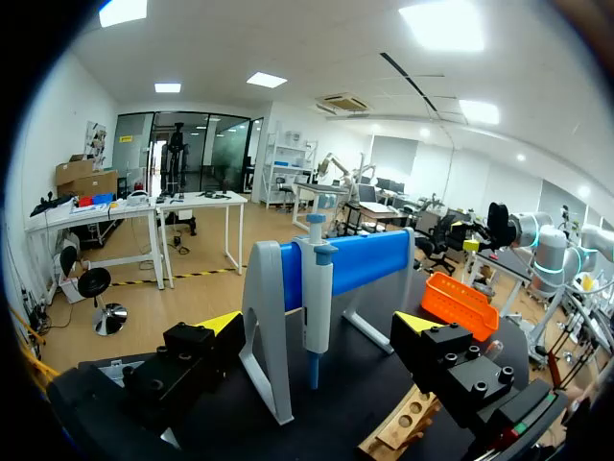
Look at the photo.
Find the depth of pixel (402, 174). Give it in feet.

approximately 17.3 feet

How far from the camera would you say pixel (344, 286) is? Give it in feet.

approximately 0.8 feet

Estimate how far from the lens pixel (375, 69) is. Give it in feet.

approximately 6.2 feet

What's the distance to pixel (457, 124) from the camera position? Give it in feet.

approximately 8.6 feet

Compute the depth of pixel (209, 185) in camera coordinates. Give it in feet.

approximately 16.0 feet

